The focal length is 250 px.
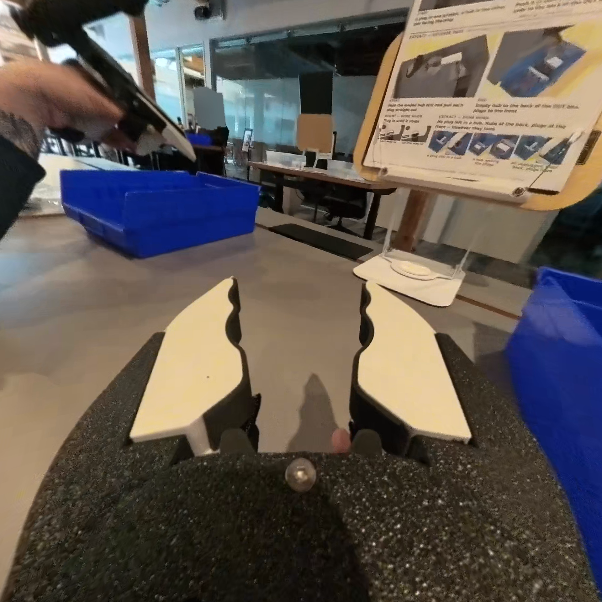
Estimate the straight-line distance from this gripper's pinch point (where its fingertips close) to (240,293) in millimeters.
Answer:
223

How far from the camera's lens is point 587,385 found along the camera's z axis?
0.491 ft

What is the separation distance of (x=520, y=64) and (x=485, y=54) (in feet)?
0.161

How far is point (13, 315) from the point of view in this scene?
0.846 feet

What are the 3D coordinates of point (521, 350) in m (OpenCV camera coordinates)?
(0.227, 0.051, 0.260)

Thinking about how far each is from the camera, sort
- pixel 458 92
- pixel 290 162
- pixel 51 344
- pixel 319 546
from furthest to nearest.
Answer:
pixel 290 162 → pixel 458 92 → pixel 51 344 → pixel 319 546

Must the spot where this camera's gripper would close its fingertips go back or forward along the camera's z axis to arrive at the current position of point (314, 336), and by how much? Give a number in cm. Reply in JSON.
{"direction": "forward", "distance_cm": 14.5}

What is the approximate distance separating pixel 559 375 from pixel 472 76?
0.430 m

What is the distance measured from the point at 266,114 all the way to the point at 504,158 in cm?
534.2

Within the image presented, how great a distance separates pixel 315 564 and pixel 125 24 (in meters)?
7.397

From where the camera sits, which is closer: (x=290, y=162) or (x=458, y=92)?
(x=458, y=92)

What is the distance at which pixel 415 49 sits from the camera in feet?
1.320

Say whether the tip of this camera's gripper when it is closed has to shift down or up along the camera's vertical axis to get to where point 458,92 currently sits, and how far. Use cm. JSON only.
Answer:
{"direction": "up", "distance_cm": 30.3}

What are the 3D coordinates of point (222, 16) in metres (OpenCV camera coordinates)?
(-1.339, -4.858, 4.307)

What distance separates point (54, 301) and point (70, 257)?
0.438 ft

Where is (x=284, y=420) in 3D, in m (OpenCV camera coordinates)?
(-0.013, 0.092, 0.194)

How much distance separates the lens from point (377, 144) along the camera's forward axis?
17.48 inches

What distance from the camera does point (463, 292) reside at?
443 millimetres

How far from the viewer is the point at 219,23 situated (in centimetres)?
439.2

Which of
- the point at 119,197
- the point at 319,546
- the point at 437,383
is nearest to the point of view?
the point at 319,546

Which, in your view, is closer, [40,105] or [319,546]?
[319,546]

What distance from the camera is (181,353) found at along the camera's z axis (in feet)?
0.263

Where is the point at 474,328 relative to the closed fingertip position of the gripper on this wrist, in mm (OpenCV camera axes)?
(237, 48, 202)

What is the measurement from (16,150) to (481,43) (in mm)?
596

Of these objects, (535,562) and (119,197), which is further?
(119,197)

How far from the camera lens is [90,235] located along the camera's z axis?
0.459 metres

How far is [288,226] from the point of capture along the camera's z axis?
683 millimetres
